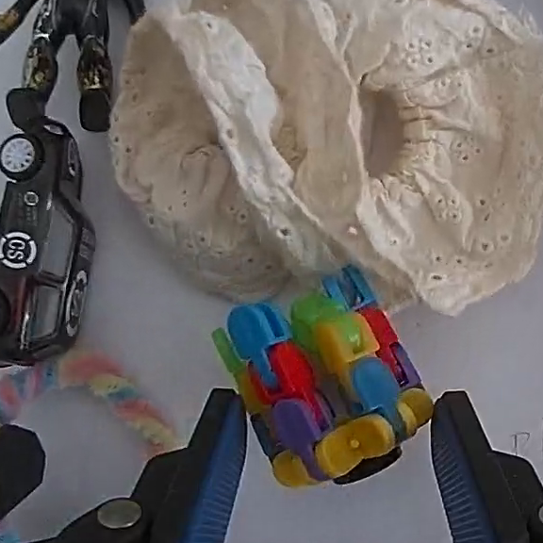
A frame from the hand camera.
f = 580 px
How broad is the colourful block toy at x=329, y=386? 3 cm
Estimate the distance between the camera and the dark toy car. 14 cm
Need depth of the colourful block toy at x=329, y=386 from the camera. 11 cm
